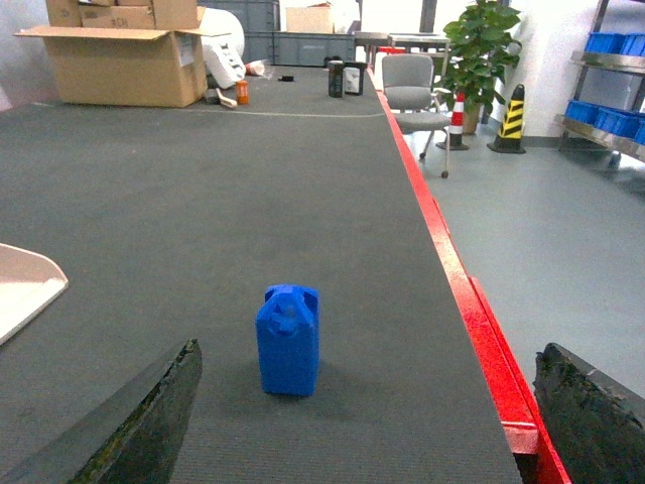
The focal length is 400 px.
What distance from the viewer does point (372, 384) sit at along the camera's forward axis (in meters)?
0.362

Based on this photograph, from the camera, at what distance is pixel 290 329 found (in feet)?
1.037

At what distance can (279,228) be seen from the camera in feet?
2.135

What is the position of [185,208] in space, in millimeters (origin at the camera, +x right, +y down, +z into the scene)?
(-257, -74, 710)

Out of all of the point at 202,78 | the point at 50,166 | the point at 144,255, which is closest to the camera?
the point at 144,255

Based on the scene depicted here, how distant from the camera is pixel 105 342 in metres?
0.402

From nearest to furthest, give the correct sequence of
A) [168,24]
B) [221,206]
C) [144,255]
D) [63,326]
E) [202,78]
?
[63,326]
[144,255]
[221,206]
[168,24]
[202,78]

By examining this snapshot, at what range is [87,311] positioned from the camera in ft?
1.459

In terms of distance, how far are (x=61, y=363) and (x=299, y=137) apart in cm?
88.8

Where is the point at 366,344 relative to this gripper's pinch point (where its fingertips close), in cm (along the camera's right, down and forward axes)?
(2.7, 7.3, 30.7)

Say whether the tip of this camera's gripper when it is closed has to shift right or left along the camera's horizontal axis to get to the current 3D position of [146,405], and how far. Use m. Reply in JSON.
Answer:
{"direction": "left", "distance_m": 0.044}

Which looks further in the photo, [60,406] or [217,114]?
[217,114]

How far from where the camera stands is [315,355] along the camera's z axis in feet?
1.133

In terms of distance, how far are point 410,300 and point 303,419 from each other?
0.673 feet

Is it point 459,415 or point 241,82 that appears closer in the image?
point 459,415

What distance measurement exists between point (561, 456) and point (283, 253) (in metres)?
0.503

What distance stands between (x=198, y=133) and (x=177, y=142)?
4.03 inches

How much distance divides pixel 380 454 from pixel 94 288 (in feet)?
1.264

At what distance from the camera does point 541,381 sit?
9.6 centimetres

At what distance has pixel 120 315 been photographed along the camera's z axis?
44.2 cm

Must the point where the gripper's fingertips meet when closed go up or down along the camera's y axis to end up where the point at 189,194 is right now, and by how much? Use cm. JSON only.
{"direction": "up", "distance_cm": 13.0}

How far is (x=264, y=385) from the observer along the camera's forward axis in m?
0.346

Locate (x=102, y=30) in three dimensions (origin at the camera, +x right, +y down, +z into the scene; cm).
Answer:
(-74.6, -71.5, 129.9)

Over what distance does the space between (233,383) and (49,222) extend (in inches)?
19.31

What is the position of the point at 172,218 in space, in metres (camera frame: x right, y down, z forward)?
(-0.264, -0.053, 0.670)

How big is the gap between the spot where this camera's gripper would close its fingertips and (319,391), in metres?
0.273
